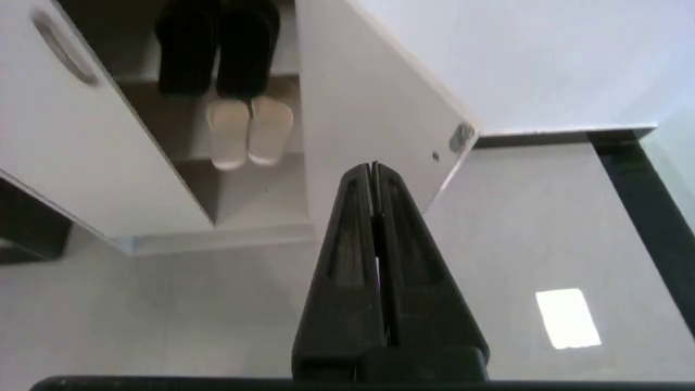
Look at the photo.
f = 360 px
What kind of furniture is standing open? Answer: A white shoe cabinet
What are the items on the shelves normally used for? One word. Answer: Footwear
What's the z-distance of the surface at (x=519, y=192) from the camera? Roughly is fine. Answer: 47 in.
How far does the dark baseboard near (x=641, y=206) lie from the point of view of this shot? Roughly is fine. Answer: 47 in.
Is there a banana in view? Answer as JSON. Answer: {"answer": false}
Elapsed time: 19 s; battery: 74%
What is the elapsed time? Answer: 19 s
